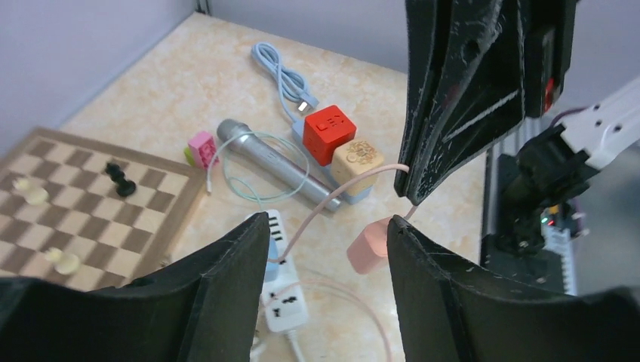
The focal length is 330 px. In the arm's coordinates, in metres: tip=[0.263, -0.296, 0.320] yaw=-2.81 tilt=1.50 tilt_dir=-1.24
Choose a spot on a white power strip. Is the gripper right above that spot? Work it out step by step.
White power strip: pixel (285, 313)
Where the gripper would land: (307, 345)
Error right in the picture ~ -0.027 m
Error up in the picture ~ 0.028 m
Picture right, in the arm's axes = (cos(yaw), sin(yaw)) = (cos(-2.81), sin(-2.81)) = (-0.946, -0.326)
Picture up, in the arm's axes = (-sin(yaw), cos(yaw)) = (0.326, -0.946)
Move = error right * picture right + error up * picture up = -0.027 * (-0.946, -0.326) + 0.028 * (0.326, -0.946) = (0.035, -0.018) m
New position = tip + move = (0.263, -0.296) + (0.035, -0.018) = (0.298, -0.314) m
Distance to move = sqrt(0.035**2 + (-0.018)**2) = 0.039 m
Lined up (within 0.02 m)? 0.039 >= 0.02, so no
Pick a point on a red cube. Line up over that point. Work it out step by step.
Red cube: pixel (330, 128)
Where the gripper would land: (307, 345)
Error right in the picture ~ 0.021 m
Error up in the picture ~ 0.273 m
Picture right, in the arm's axes = (cos(yaw), sin(yaw)) = (cos(-2.81), sin(-2.81)) = (-0.946, -0.326)
Picture up, in the arm's axes = (-sin(yaw), cos(yaw)) = (0.326, -0.946)
Move = error right * picture right + error up * picture up = 0.021 * (-0.946, -0.326) + 0.273 * (0.326, -0.946) = (0.069, -0.265) m
New position = tip + move = (0.263, -0.296) + (0.069, -0.265) = (0.332, -0.561) m
Distance to move = sqrt(0.069**2 + (-0.265)**2) = 0.274 m
Lined up before the move (within 0.02 m)? 0.274 >= 0.02, so no
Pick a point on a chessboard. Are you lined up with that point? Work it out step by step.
Chessboard: pixel (116, 230)
Where the gripper would land: (307, 345)
Error right in the picture ~ -0.256 m
Error up in the picture ~ 0.125 m
Picture right, in the arm's axes = (cos(yaw), sin(yaw)) = (cos(-2.81), sin(-2.81)) = (-0.946, -0.326)
Picture up, in the arm's axes = (-sin(yaw), cos(yaw)) = (0.326, -0.946)
Move = error right * picture right + error up * picture up = -0.256 * (-0.946, -0.326) + 0.125 * (0.326, -0.946) = (0.283, -0.035) m
New position = tip + move = (0.263, -0.296) + (0.283, -0.035) = (0.546, -0.331) m
Distance to move = sqrt(0.283**2 + (-0.035)**2) = 0.285 m
Lined up (within 0.02 m)? 0.285 >= 0.02, so no
